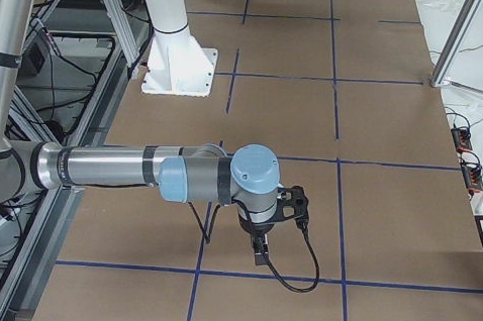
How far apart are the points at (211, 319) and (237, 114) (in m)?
0.71
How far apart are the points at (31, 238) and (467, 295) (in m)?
1.92
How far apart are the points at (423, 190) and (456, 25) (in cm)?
56.0
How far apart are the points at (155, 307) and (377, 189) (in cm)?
73.6
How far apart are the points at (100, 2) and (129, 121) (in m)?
0.40
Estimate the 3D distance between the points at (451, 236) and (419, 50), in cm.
85.8
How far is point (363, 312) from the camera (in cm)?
96.1
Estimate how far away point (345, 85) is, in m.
1.45
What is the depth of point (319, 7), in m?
1.76
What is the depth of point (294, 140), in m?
1.29
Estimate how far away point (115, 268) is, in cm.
103.0
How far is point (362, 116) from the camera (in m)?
1.35
